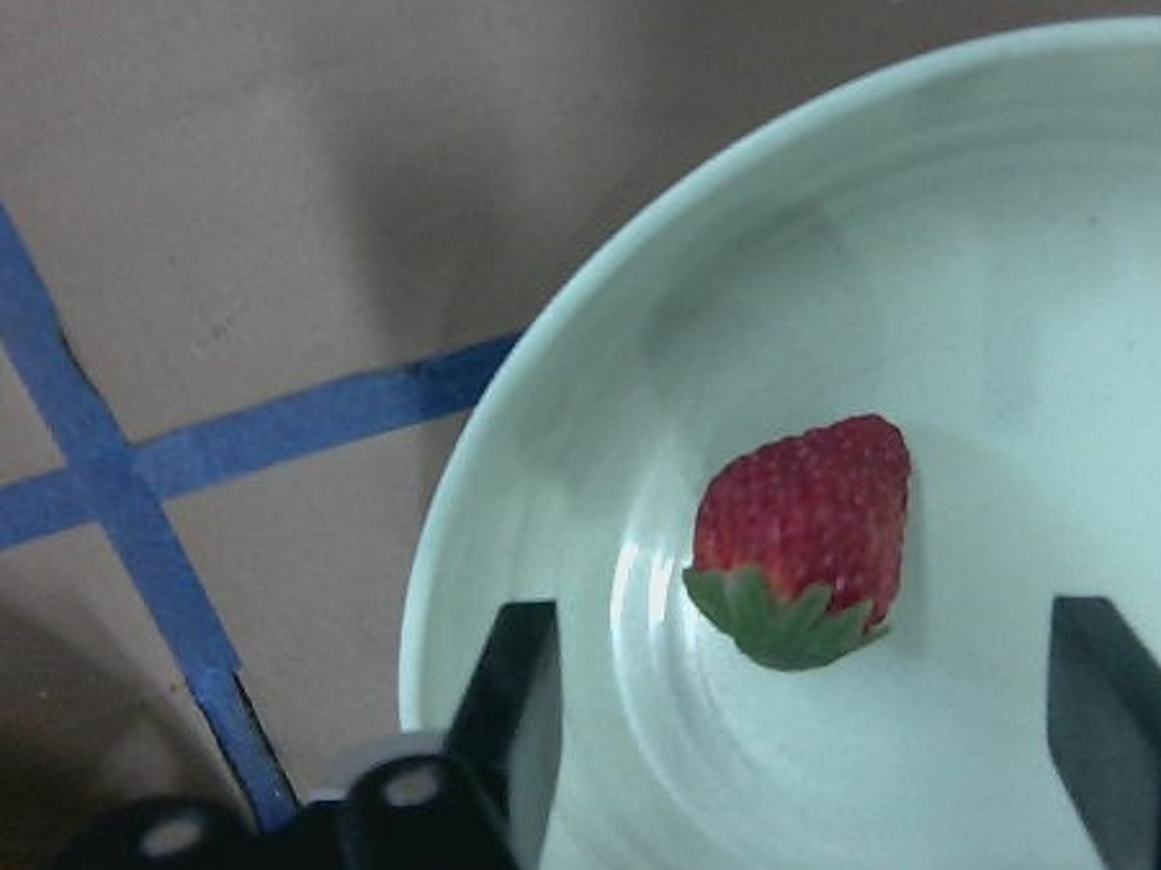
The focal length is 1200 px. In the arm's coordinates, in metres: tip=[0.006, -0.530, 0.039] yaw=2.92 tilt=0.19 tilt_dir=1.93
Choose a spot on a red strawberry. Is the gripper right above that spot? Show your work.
Red strawberry: pixel (799, 523)
Where the gripper would land: (797, 614)
Error right in the picture: about 0.001 m
Error up in the picture: about 0.011 m
Picture right, in the arm's axes = (cos(yaw), sin(yaw)) = (cos(2.92), sin(2.92)) = (-0.976, 0.220)
Picture up, in the arm's axes = (-sin(yaw), cos(yaw)) = (-0.220, -0.976)
Move = error right * picture right + error up * picture up = 0.001 * (-0.976, 0.220) + 0.011 * (-0.220, -0.976) = (-0.003, -0.011) m
New position = tip + move = (0.006, -0.530) + (-0.003, -0.011) = (0.003, -0.541) m
Distance to move = sqrt((-0.003)^2 + (-0.011)^2) = 0.011 m
Lined up (within 0.02 m)? 0.011 < 0.02, so yes
